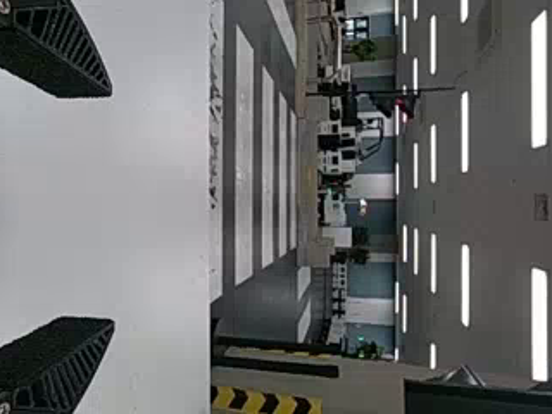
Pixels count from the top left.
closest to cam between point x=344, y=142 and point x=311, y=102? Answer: Point x=311, y=102
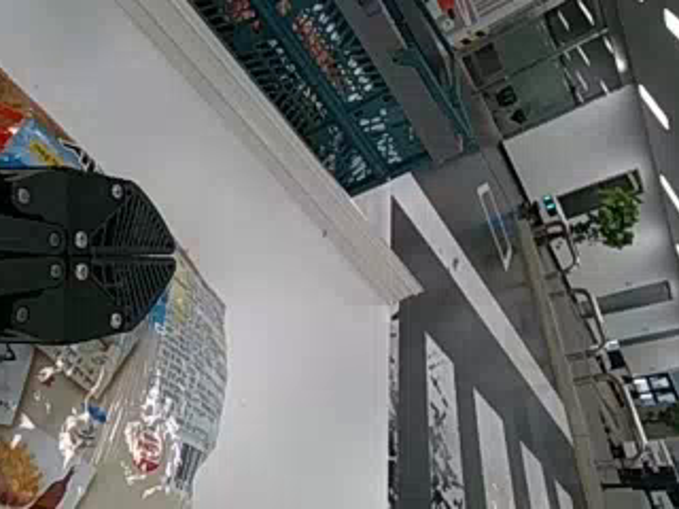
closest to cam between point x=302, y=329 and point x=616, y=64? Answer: Point x=302, y=329
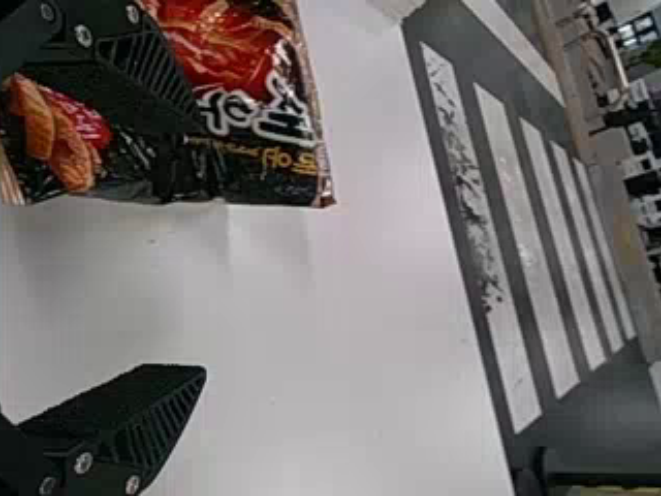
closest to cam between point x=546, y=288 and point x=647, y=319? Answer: Point x=546, y=288
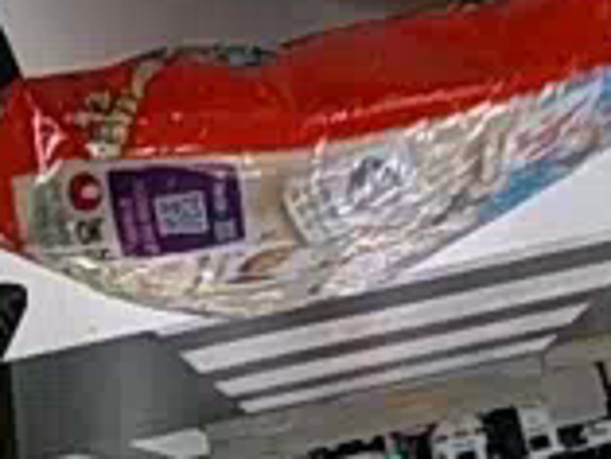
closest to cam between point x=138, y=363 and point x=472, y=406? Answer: Point x=138, y=363
